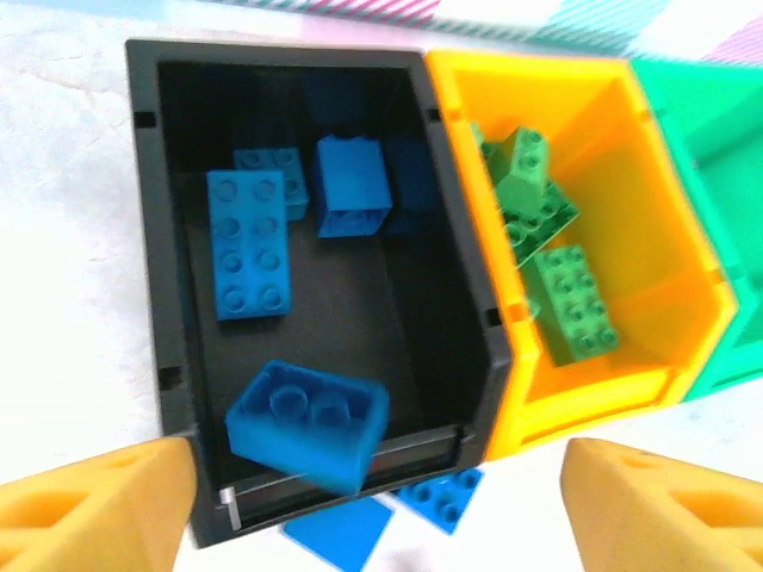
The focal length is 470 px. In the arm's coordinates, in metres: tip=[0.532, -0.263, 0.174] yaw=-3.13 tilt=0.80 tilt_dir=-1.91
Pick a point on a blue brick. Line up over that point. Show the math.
Blue brick: at (308, 423)
Where the gripper would land: (312, 449)
Offset right in the image ≈ -0.001 m
Offset up in the image ≈ 0.008 m
Image right, in the arm's axes = (cos(yaw), sin(yaw)) = (cos(-3.13), sin(-3.13)) = (-1.000, -0.012)
Image up, in the arm's axes = (-sin(yaw), cos(yaw)) = (0.012, -1.000)
Move = offset right × image right + offset up × image up = -0.001 × (-1.000, -0.012) + 0.008 × (0.012, -1.000) = (0.001, -0.008) m
Goal = tip + move = (0.532, -0.263) + (0.001, -0.008) = (0.533, -0.271) m
Length of the move = √(0.001² + (-0.008)²) = 0.008 m
Lined up before moving (within 0.02 m)? 0.008 < 0.02, so yes
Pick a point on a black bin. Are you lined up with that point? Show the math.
Black bin: at (150, 179)
Where the gripper would land: (312, 449)
Offset right in the image ≈ -0.058 m
Offset up in the image ≈ 0.086 m
Image right, in the arm's axes = (cos(yaw), sin(yaw)) = (cos(-3.13), sin(-3.13)) = (-1.000, -0.012)
Image up, in the arm's axes = (-sin(yaw), cos(yaw)) = (0.012, -1.000)
Move = offset right × image right + offset up × image up = -0.058 × (-1.000, -0.012) + 0.086 × (0.012, -1.000) = (0.059, -0.085) m
Goal = tip + move = (0.532, -0.263) + (0.059, -0.085) = (0.591, -0.348) m
Length of the move = √(0.059² + (-0.085)²) = 0.103 m
Lined up (within 0.02 m)? 0.103 ≥ 0.02, so no
